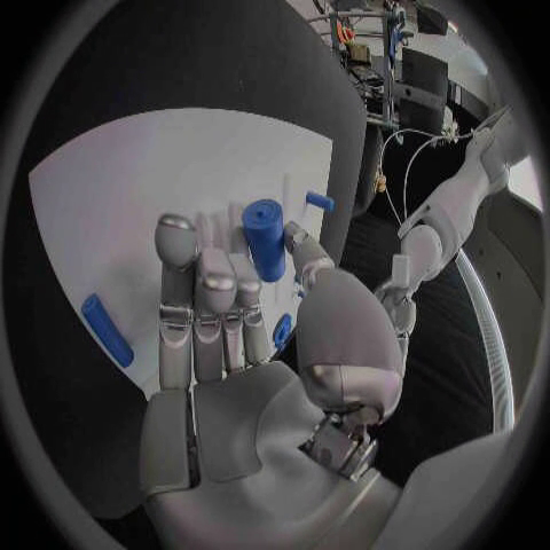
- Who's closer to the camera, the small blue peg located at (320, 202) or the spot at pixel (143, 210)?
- the spot at pixel (143, 210)
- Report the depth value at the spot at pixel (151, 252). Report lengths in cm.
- 9.6 cm
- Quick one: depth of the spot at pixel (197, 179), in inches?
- 4.2 in
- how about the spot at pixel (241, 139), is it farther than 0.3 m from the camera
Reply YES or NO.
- NO
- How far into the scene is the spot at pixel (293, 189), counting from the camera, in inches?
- 8.2 in
